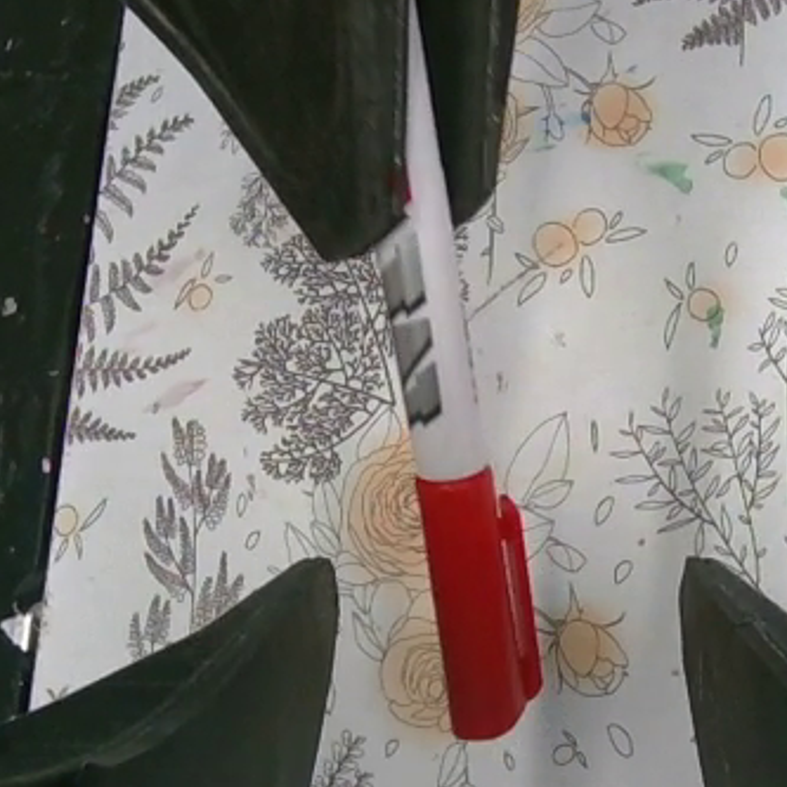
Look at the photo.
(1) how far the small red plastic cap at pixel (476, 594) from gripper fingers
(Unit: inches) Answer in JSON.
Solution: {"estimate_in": 0.8}
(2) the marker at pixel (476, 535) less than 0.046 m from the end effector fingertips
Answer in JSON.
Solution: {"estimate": true}
